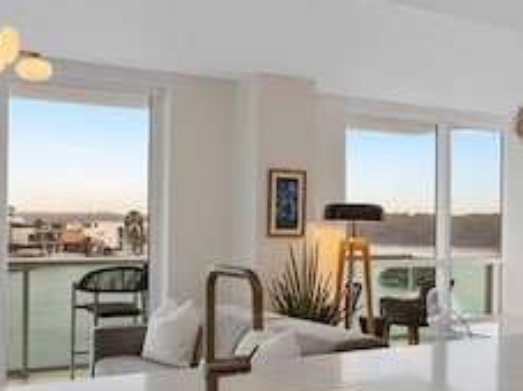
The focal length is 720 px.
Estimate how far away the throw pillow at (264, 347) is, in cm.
336.5
